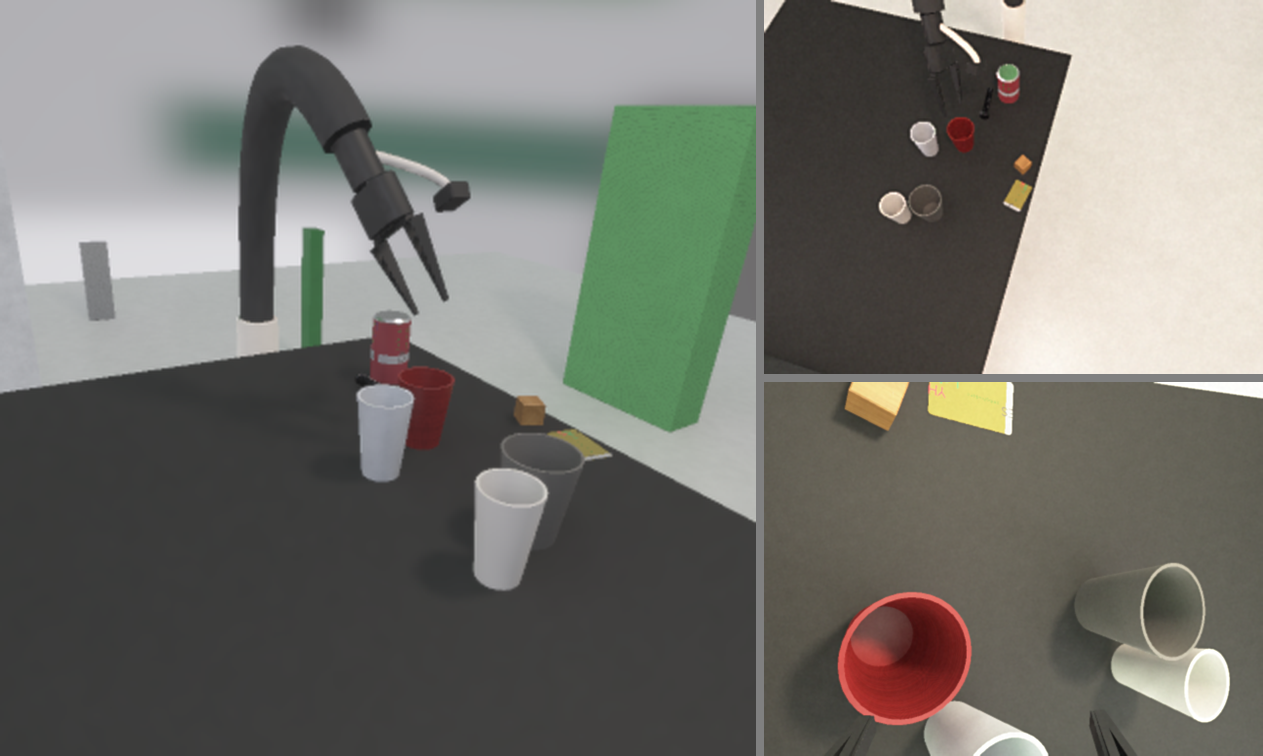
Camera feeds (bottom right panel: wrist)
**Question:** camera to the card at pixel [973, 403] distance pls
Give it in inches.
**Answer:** around 13.9 in

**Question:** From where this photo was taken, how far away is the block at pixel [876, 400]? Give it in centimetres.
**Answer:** around 27.6 cm

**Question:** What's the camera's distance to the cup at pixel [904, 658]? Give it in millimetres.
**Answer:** around 307 mm

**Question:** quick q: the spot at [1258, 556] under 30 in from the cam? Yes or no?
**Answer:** yes

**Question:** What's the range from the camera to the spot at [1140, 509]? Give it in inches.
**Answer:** around 18.2 in

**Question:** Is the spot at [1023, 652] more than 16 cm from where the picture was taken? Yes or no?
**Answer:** yes

